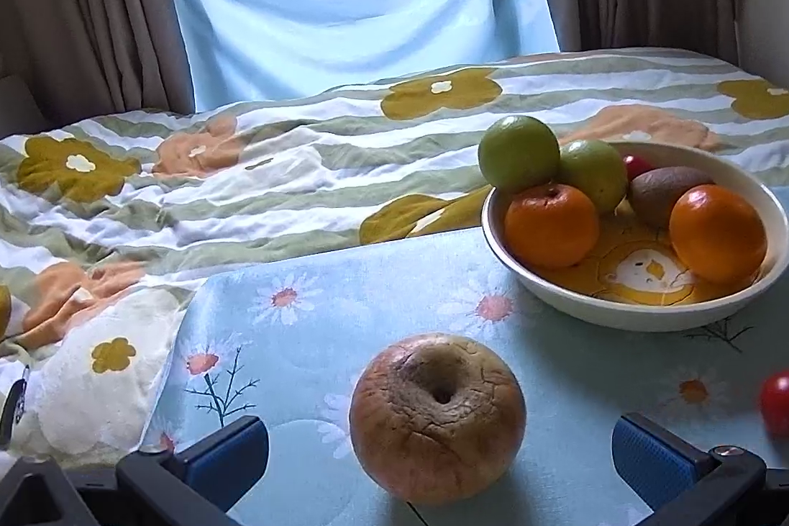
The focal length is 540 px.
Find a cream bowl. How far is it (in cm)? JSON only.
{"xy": [765, 273], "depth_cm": 27.1}
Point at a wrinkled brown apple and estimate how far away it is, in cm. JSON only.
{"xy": [438, 417], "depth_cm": 19.5}
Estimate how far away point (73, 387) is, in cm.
58.3
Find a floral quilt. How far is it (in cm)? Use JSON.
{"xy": [231, 188], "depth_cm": 97.7}
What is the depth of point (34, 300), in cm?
74.9
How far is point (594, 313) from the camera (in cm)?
26.6
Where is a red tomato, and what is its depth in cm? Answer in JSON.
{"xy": [788, 402], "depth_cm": 20.4}
